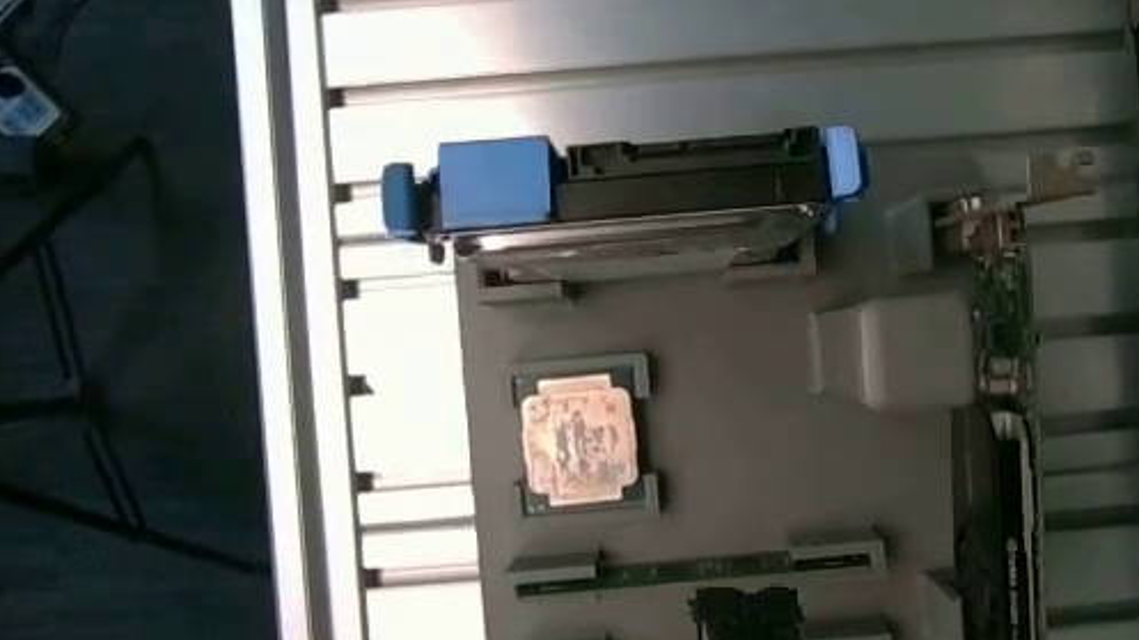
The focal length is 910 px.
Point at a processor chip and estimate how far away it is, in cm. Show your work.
Location: (576, 420)
Endpoints: (574, 376), (584, 504)
Apparent size = √((584 − 574)² + (504 − 376)²) = 128 px
Real size ≈ 5.0 cm
Depth = focal length × real size ÷ apparent size = 910 × 5.0 ÷ 128 = 35.5 cm
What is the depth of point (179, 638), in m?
1.197
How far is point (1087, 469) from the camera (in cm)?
37.5
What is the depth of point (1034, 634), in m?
0.295
